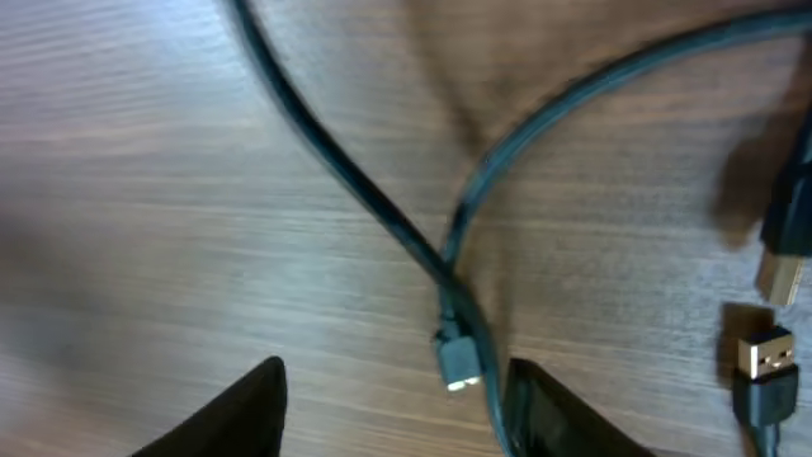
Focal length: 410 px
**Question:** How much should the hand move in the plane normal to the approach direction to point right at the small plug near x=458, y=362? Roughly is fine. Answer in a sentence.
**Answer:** Move the gripper 20 millimetres to the right and 31 millimetres down.

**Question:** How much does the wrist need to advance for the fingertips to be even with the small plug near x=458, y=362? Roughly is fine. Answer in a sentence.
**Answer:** The along-axis distance from the fingertips to the small plug near x=458, y=362 works out to 39 millimetres.

